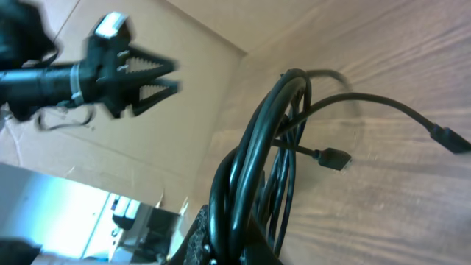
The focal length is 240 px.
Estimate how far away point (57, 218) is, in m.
3.375
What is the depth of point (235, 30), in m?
0.936
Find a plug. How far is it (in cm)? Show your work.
Pixel: (444, 135)
Opposite edges: (445, 147), (455, 132)
Size in pixels = sqrt((455 - 445)^2 + (147 - 132)^2) = 18 px
True size ≈ 1.9 cm
Distance from the camera = focal length * true size / size in pixels = 240 * 1.9 / 18 = 25.3 cm
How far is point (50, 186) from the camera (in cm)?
338.5
